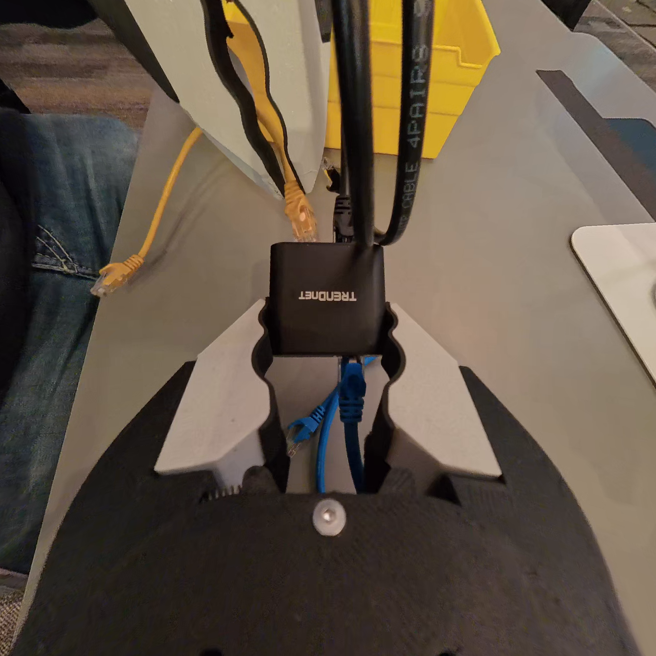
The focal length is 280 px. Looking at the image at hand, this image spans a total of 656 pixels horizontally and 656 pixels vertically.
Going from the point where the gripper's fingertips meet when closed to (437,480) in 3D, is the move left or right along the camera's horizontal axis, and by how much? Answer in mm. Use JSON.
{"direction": "right", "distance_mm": 25}

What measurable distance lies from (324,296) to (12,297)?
10.17 inches

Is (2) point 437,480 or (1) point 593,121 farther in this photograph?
(1) point 593,121

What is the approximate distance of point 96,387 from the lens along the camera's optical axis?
20.0 cm

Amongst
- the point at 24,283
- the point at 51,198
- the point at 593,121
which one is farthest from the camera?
the point at 593,121

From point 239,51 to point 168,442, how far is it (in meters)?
0.332

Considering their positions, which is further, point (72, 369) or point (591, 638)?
point (72, 369)

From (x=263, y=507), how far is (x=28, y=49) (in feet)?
9.315

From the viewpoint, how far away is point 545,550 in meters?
0.049

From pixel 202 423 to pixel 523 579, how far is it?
0.070 meters

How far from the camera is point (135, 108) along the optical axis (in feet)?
4.720

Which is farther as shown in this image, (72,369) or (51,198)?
(51,198)

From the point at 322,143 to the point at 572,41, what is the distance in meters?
0.734

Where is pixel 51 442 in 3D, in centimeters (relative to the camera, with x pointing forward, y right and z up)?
(20.8, -20.9, -8.6)

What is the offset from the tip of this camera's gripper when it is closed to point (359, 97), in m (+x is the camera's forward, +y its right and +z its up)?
(-0.090, 0.007, 0.037)

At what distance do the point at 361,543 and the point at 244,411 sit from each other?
41 millimetres

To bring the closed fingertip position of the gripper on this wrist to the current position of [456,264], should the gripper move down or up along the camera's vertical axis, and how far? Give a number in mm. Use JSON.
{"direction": "up", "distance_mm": 48}

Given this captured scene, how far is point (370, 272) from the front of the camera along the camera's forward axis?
12.0 centimetres

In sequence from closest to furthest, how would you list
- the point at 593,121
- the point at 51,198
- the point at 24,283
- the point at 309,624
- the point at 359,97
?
the point at 309,624 < the point at 359,97 < the point at 24,283 < the point at 51,198 < the point at 593,121

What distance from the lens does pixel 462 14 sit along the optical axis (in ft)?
0.994

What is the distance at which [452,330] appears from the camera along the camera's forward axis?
0.241 m

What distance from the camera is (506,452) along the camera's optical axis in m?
0.065

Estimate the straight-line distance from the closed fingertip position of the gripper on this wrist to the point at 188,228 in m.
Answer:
0.197

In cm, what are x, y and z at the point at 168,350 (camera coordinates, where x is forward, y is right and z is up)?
(21.6, -12.5, -1.8)

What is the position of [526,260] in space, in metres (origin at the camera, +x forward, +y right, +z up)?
(0.279, 0.201, 0.069)

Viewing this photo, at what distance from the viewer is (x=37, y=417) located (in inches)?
8.22

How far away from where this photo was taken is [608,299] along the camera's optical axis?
0.261 metres
